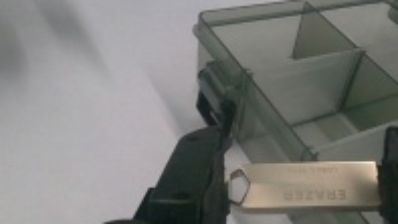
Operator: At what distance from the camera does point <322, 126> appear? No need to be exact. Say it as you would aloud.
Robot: twenty-two centimetres
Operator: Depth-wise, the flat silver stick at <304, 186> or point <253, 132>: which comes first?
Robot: the flat silver stick at <304, 186>
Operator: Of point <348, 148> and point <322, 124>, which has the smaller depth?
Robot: point <348, 148>
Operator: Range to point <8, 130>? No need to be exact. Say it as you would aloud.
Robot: twenty-one centimetres
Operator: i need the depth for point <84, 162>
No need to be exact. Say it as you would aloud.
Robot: twenty centimetres
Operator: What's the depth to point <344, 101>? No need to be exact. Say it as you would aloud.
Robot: twenty-two centimetres
